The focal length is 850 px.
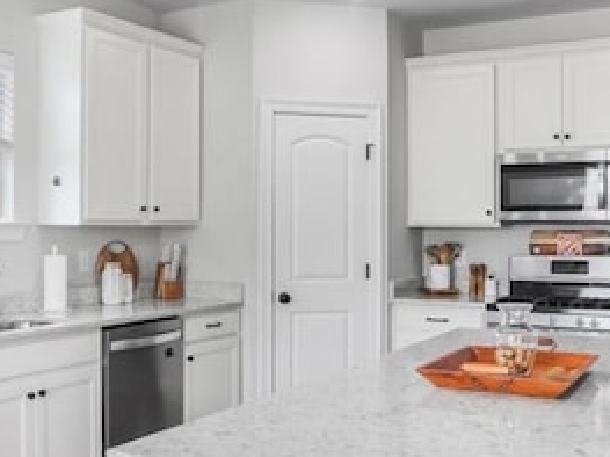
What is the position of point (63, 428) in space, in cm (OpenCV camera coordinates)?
(-107, 88, 365)

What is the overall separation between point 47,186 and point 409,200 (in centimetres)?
230

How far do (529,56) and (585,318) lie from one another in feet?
5.15

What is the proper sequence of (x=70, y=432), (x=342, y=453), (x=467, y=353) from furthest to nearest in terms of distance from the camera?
(x=70, y=432) → (x=467, y=353) → (x=342, y=453)

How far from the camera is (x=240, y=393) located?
4.85 meters

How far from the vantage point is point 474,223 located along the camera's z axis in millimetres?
5306

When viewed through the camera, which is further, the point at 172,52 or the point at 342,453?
the point at 172,52

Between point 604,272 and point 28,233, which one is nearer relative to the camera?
point 28,233

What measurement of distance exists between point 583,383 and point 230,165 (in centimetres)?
289

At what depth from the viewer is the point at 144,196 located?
458 cm

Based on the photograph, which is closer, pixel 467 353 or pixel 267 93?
pixel 467 353

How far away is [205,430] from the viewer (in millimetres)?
1744

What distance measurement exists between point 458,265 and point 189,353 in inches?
79.1

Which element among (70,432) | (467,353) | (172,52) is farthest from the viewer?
(172,52)

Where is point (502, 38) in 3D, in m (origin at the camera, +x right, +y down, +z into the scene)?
(1.22, -1.18, 5.57)

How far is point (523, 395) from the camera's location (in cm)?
219

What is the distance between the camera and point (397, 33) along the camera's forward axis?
5.39 metres

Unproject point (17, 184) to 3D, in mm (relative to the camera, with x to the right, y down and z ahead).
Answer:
(-1426, -217, 4146)

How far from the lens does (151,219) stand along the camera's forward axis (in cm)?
463

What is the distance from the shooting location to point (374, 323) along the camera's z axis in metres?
5.07

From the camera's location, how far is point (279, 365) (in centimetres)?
489

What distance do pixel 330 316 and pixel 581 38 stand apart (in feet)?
7.35

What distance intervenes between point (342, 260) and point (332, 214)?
28cm
